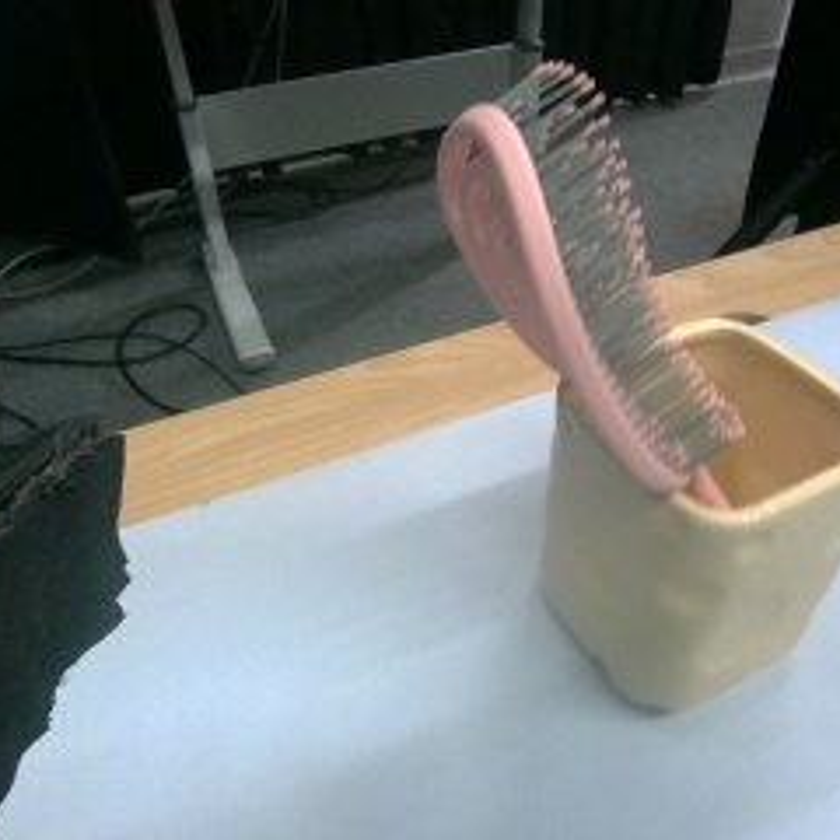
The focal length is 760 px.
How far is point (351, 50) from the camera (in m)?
1.803
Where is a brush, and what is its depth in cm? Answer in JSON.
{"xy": [540, 211], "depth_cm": 15.6}
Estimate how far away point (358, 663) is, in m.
0.299
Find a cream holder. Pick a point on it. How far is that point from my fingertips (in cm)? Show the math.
Where the fingertips would meet: at (484, 471), depth ≈ 11.4 cm
Cream holder: at (684, 586), depth ≈ 22.5 cm
Ahead = object depth - fingertip depth = 22.5 - 11.4 = 11.1 cm
Right of the fingertips ≈ 6.9 cm
Down from the fingertips ≈ 4.1 cm
Total distance = √(ahead² + right² + down²) = √(11.1² + 6.9² + 4.1²) = 13.7 cm
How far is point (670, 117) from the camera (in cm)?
229.8
